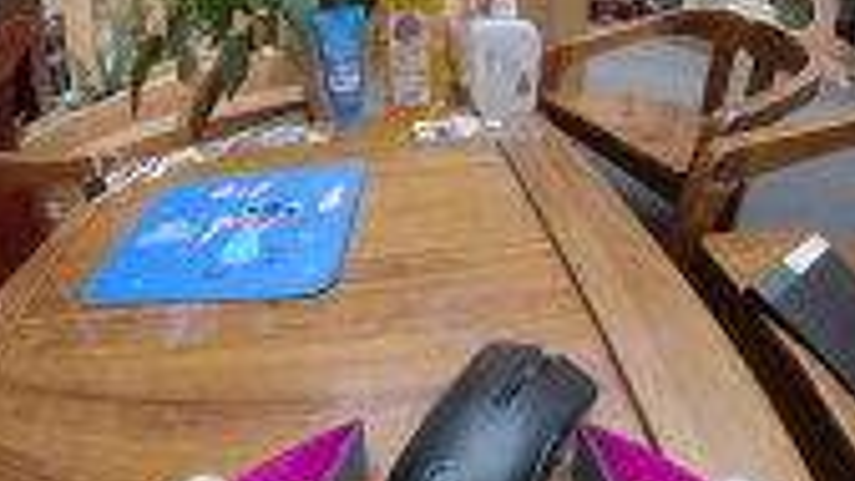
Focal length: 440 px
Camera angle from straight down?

56°

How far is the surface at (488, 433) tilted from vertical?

82°

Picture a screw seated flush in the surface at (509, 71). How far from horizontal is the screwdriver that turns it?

0°

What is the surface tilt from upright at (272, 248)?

90°

